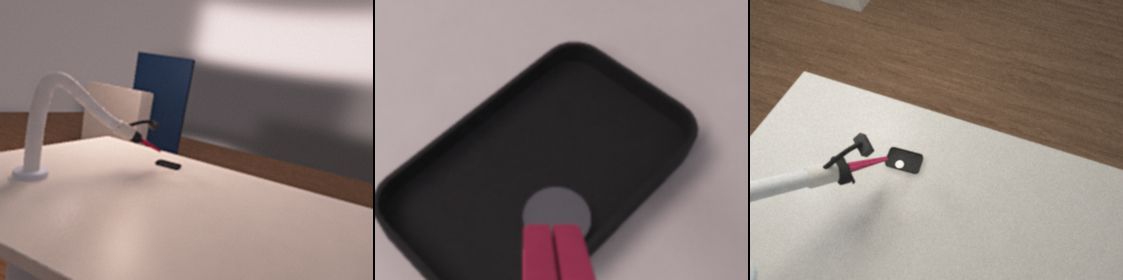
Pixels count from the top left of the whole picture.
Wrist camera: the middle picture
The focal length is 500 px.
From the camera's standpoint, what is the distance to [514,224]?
0.558 ft

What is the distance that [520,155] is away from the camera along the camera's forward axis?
186 millimetres

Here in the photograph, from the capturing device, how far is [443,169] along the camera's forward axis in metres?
0.181

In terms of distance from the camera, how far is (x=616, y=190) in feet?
0.591

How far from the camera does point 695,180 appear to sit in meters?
0.188

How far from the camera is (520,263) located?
0.162 m
